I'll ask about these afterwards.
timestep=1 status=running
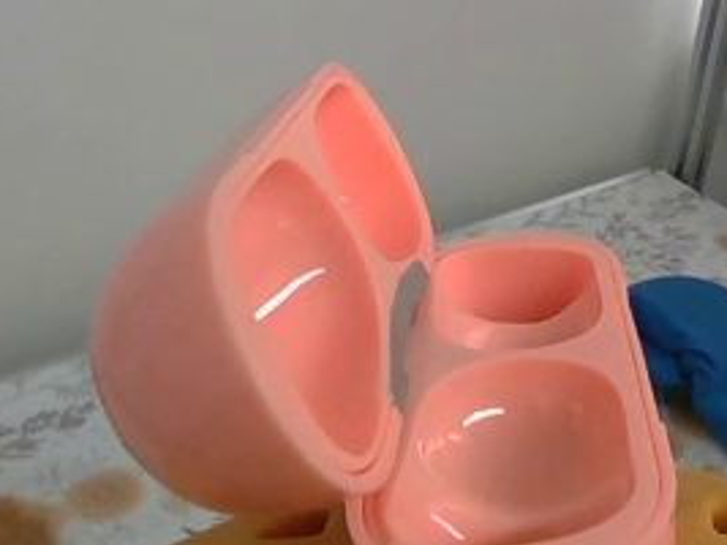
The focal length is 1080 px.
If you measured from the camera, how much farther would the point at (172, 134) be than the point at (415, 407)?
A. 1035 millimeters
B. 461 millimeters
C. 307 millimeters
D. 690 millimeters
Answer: D.
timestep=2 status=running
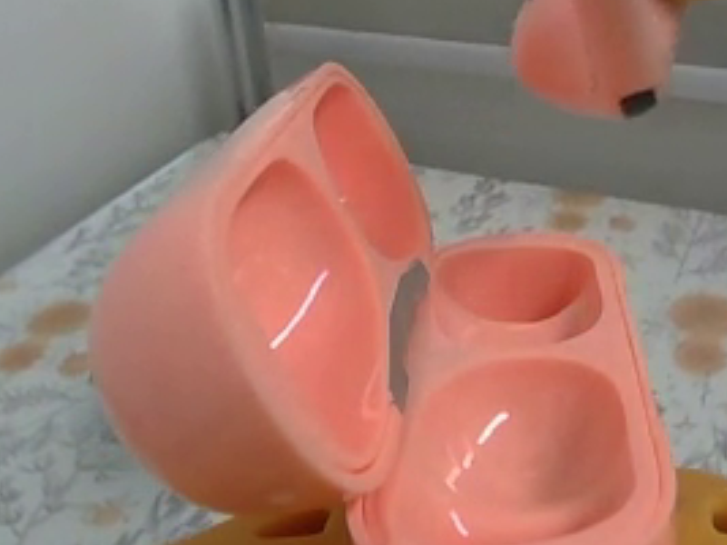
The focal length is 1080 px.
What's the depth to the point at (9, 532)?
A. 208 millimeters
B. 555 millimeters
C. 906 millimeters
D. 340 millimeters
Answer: B.
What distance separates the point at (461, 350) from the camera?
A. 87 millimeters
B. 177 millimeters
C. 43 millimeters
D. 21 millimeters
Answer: A.
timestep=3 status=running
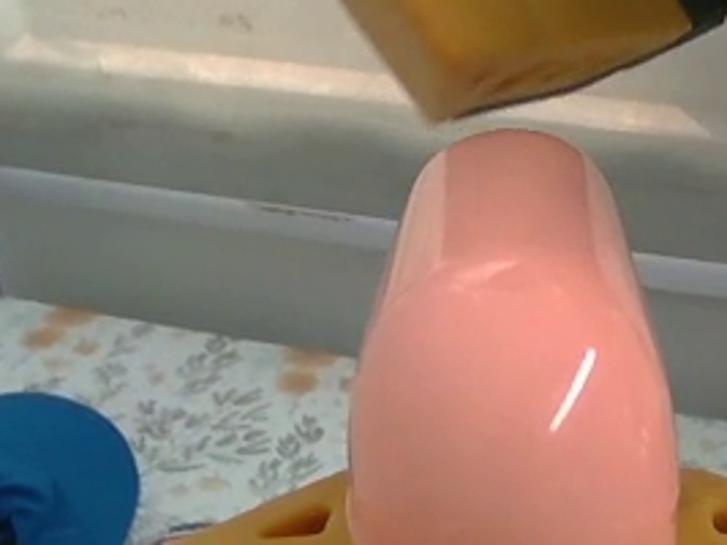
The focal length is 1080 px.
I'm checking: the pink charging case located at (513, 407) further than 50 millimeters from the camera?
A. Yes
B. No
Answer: A.
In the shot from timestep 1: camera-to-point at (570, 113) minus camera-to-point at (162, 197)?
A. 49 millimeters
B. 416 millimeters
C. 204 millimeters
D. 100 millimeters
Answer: C.
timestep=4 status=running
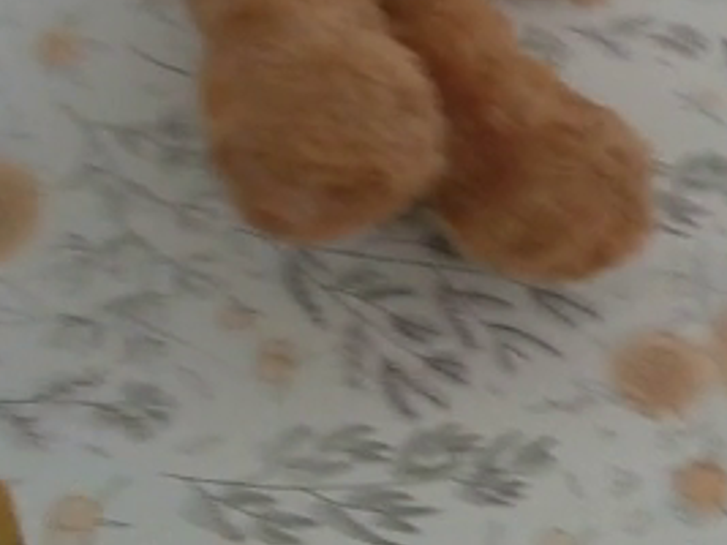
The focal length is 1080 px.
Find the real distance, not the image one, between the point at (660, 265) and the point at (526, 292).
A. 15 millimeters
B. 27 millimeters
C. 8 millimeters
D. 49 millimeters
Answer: D.
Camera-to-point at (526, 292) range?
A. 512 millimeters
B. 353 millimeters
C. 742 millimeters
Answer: B.
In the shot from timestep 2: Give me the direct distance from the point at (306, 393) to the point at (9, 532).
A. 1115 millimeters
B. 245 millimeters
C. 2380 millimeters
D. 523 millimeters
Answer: D.
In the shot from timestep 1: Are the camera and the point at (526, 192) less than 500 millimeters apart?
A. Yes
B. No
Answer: B.
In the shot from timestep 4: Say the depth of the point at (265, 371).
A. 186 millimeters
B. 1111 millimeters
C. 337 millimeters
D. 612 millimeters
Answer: C.
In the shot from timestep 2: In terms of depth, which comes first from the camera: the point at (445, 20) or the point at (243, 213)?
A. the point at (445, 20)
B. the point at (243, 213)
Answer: B.
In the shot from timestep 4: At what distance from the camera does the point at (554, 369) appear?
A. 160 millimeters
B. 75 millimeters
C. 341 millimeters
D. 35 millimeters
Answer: C.
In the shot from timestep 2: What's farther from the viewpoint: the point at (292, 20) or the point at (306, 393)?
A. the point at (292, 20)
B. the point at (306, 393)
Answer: A.
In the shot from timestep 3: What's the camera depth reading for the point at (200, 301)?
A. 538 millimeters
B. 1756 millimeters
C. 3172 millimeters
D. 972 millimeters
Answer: D.
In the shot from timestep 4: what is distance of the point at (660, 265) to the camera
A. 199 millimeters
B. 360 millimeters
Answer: B.
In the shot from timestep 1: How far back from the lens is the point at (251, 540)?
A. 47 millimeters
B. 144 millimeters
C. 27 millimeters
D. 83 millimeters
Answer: D.
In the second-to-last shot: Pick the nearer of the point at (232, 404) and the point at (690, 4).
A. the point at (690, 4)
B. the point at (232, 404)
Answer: A.
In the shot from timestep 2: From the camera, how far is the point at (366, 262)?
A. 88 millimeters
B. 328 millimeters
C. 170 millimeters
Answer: A.
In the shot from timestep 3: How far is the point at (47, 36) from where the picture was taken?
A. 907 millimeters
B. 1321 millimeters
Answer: A.
